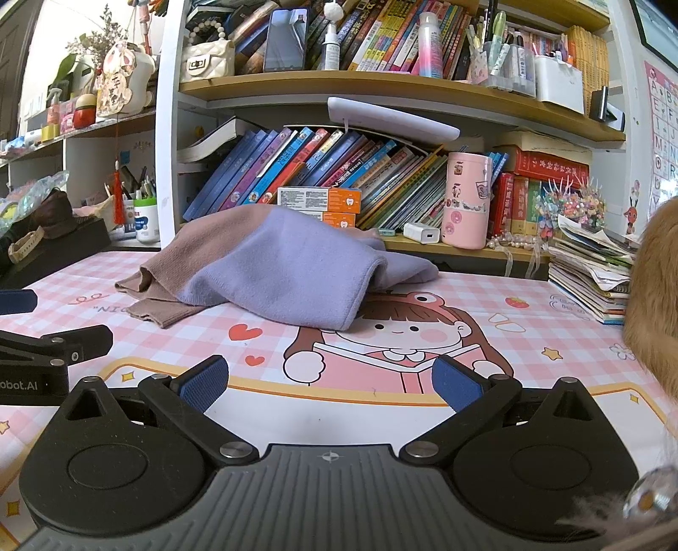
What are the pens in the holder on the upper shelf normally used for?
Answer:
Writing or drawing
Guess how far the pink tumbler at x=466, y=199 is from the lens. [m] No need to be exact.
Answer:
0.47m or so.
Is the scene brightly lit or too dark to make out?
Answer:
The scene is brightly lit and easy to make out.
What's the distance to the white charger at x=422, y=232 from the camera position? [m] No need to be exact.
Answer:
It's 0.51m away.
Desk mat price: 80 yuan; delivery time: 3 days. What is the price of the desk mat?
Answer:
The desk mat costs 80 yuan.
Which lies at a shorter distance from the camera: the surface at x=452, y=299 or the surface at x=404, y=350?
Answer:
The surface at x=404, y=350 is nearer the lens.
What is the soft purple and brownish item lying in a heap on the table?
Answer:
It is a crumpled piece of cloth.
